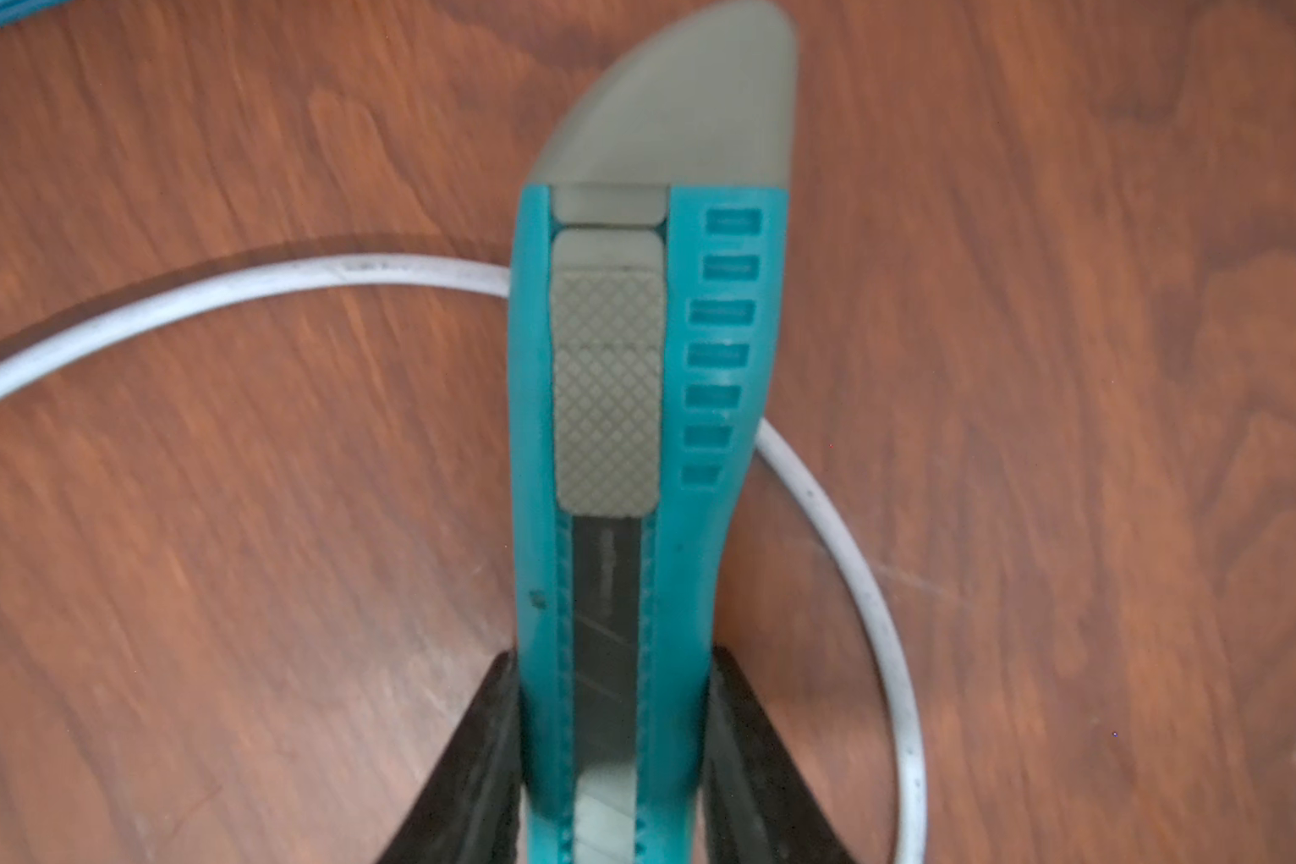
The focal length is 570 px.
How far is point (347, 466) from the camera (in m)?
0.10
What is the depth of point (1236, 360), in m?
0.09
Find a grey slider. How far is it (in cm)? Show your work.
Pixel: (603, 390)
Opposite edges: (552, 373), (662, 373)
Span in the image = 662 - 552 = 110 px
Actual span ~ 1.3 cm
Distance = focal length * actual span / span in the image = 570 * 1.3 / 110 = 6.7 cm
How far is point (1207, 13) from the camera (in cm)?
7.9
